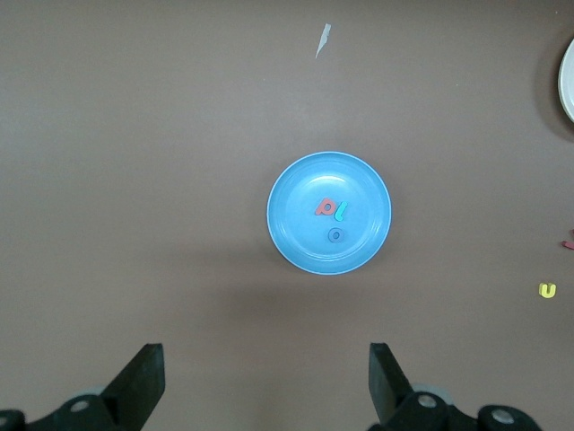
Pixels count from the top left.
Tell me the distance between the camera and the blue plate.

567 mm

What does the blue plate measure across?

195 mm

